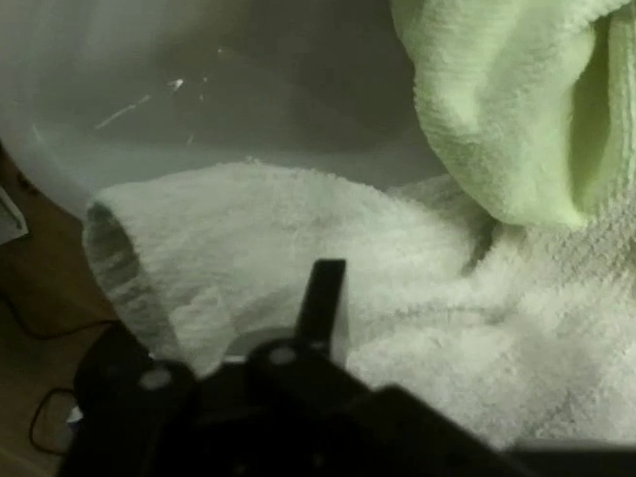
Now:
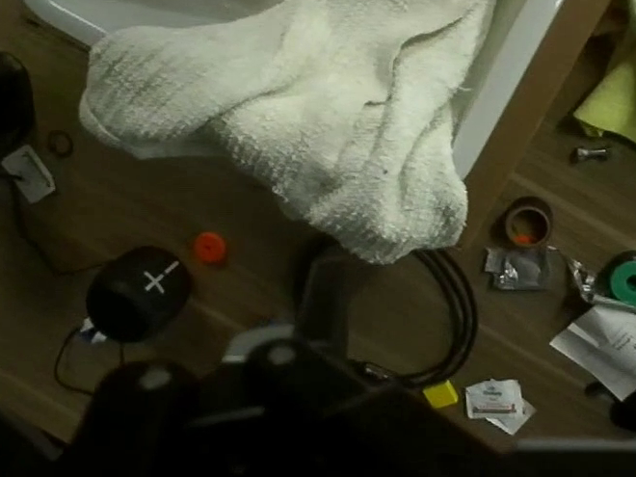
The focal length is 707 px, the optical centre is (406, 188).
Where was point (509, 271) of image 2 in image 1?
hidden
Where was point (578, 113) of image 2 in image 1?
out of view
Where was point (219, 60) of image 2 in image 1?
[394, 295]
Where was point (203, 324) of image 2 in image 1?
hidden
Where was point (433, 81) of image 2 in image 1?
out of view
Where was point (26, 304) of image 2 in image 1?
out of view
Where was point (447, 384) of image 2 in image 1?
out of view
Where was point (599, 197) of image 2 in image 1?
out of view
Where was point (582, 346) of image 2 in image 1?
out of view
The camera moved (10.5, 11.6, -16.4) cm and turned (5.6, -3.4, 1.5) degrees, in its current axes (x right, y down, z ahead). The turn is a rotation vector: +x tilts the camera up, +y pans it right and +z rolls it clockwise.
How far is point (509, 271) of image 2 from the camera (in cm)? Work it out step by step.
Match in image 1: hidden, so can't triangulate
Depth ~ 74.7 cm
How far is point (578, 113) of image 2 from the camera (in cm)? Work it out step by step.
Match in image 1: out of view, so can't triangulate
Depth ~ 66.1 cm
